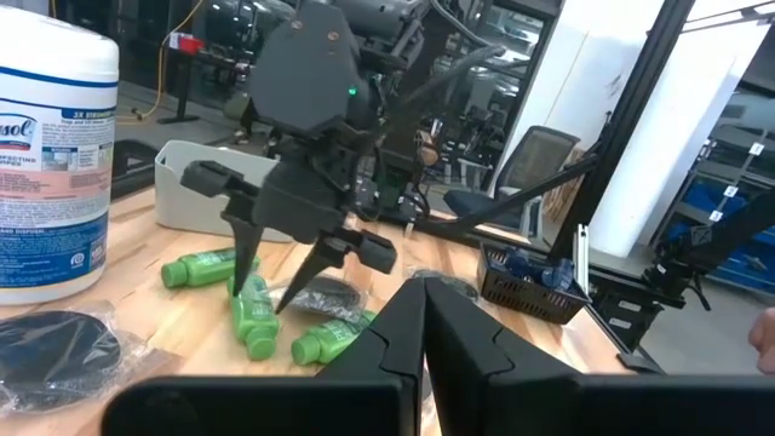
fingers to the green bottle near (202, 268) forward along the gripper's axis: 26.0 cm
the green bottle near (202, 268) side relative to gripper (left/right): left
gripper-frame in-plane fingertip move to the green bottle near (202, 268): left by 20.1 cm, down by 12.4 cm
